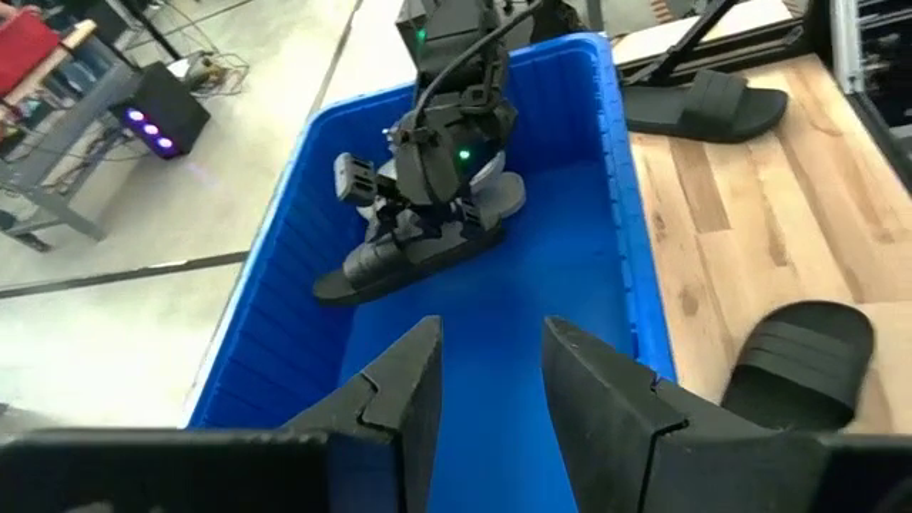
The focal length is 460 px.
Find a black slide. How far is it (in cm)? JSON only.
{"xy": [793, 391], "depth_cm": 41.1}
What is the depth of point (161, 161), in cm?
323.3
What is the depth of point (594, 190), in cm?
67.9
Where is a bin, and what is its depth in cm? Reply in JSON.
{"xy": [567, 270], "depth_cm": 62.0}
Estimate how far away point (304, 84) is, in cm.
315.6
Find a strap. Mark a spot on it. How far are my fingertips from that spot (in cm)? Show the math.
Where the fingertips would meet: pixel (501, 341), depth ≈ 11.0 cm
Strap: pixel (717, 90), depth ≈ 63.6 cm
Ahead = object depth - fingertip depth = 63.6 - 11.0 = 52.6 cm
Right of the fingertips ≈ 34.9 cm
Down from the fingertips ≈ -25.5 cm
Total distance = √(ahead² + right² + down²) = √(52.6² + 34.9² + (-25.5)²) = 68.1 cm
